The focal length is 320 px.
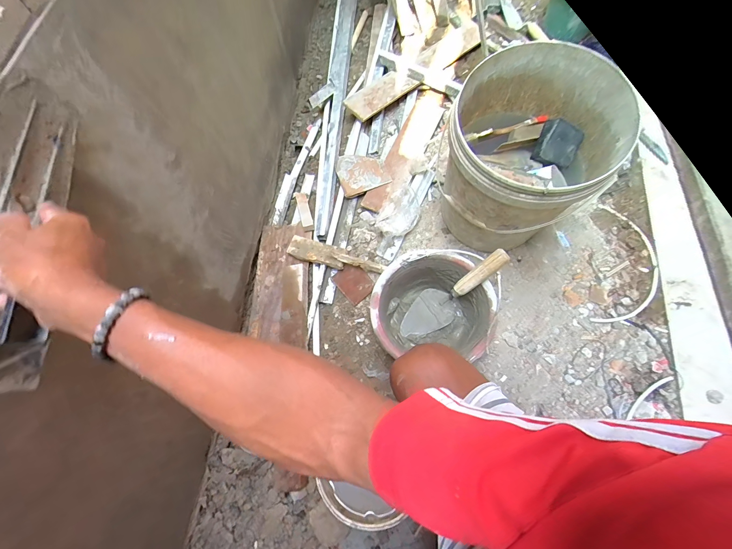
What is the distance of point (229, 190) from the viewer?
685mm

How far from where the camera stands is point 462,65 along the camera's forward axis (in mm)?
1054

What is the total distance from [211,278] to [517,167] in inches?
26.57

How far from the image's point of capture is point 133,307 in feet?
0.834

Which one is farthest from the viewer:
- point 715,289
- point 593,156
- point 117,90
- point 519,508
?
point 715,289

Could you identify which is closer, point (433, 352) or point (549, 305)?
point (433, 352)

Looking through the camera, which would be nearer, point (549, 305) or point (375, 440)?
point (375, 440)

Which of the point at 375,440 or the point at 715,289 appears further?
the point at 715,289

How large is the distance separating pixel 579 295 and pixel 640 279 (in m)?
0.191

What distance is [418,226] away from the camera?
2.941ft

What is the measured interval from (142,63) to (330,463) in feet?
1.814

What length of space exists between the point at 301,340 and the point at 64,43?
1.938ft

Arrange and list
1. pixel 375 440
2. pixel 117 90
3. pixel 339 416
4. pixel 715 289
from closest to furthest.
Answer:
pixel 375 440 → pixel 339 416 → pixel 117 90 → pixel 715 289

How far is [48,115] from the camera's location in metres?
0.330

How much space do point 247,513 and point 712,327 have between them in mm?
1129

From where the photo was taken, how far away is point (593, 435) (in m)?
0.186

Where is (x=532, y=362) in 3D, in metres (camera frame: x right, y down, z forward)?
(0.385, 0.203, 0.749)

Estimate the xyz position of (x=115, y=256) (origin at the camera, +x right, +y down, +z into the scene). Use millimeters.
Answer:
(-334, -24, 432)

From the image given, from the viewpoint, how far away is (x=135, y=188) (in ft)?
1.481

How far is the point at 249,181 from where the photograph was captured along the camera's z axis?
78.0 cm

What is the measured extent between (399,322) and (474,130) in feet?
1.561

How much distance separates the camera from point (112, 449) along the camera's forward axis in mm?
442

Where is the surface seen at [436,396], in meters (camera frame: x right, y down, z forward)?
(0.057, 0.097, 0.259)
